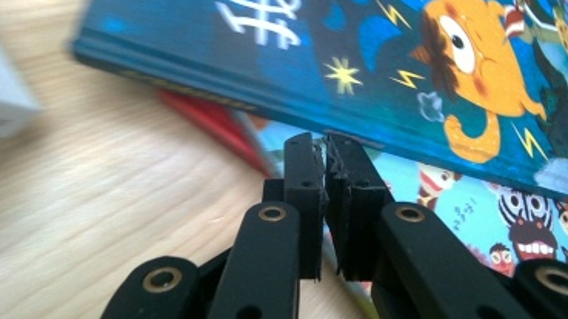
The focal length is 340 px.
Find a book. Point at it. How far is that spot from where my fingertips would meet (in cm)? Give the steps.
Where the fingertips would meet: at (316, 163), depth ≈ 11.2 cm
Book: at (210, 116), depth ≈ 13.7 cm
Forward = object depth − fingertip depth = 13.7 − 11.2 = 2.5 cm
Right of the fingertips ≈ -4.1 cm
Down from the fingertips ≈ -1.9 cm
Straight-line distance = √(forward² + right² + down²) = √(2.5² + (-4.1)² + (-1.9)²) = 5.2 cm
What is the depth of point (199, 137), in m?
0.143
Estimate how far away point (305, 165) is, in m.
0.088
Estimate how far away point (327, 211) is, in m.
0.094
